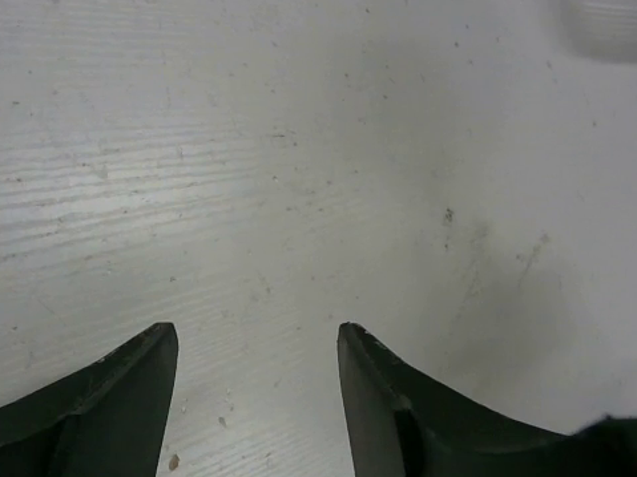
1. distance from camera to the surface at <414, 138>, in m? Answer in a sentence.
The surface at <414, 138> appears at a camera distance of 0.297 m.
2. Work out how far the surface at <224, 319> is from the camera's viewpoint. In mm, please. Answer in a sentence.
Along the camera's viewing axis, the surface at <224, 319> is 209 mm out.
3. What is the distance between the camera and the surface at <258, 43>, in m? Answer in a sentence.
The range from the camera to the surface at <258, 43> is 0.242 m.
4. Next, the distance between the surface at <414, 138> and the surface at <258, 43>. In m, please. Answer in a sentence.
The Euclidean distance from the surface at <414, 138> to the surface at <258, 43> measures 0.103 m.
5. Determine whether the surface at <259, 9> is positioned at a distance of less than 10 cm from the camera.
No
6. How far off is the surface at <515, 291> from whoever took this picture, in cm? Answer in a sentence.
The distance between the lens and the surface at <515, 291> is 33.7 cm.
